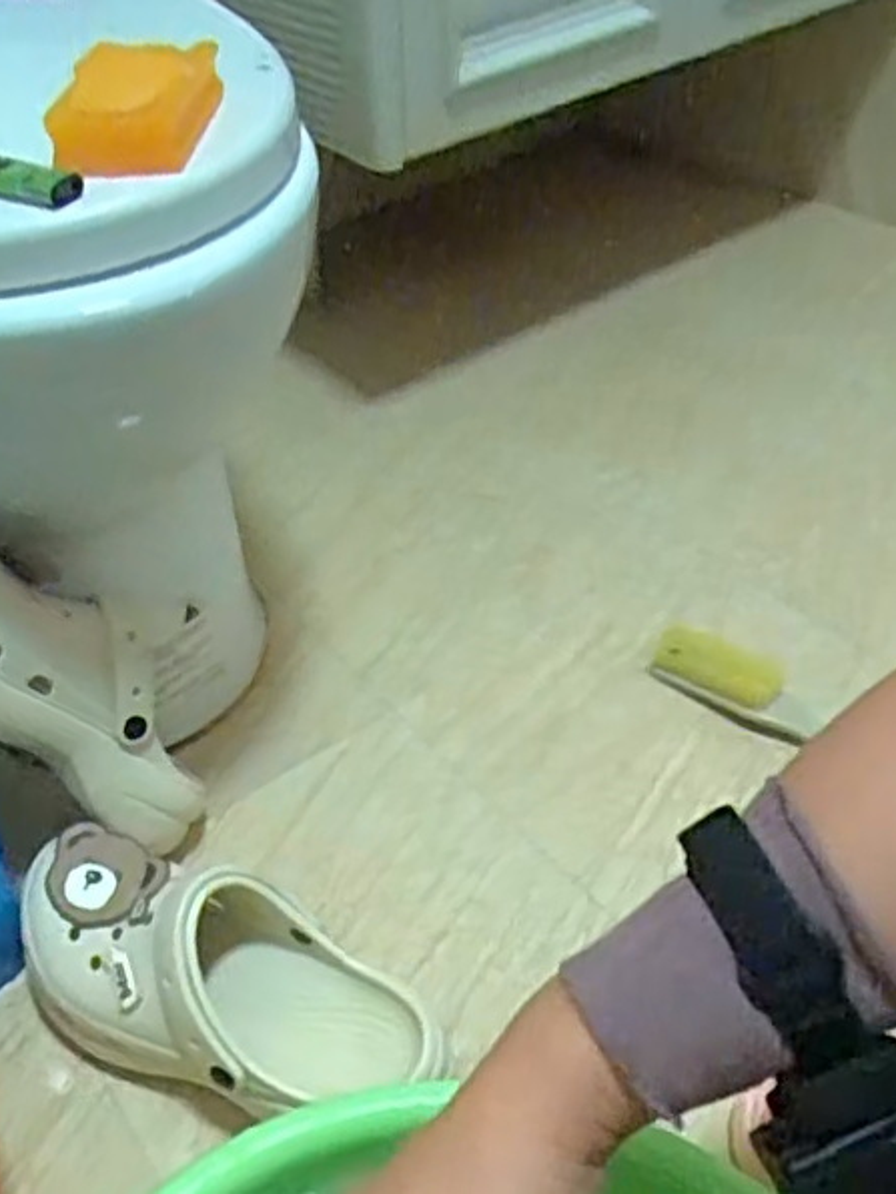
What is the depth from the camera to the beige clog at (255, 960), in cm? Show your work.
Edges: (20, 913), (446, 1066)
True size across the view ~ 25.0 cm
Size in the image = sqrt((446 - 20)**2 + (1066 - 913)**2) = 453 px
Focal length ~ 1140 px
Depth = focal length * true size / size in the image = 1140 * 25.0 / 453 = 62.9 cm
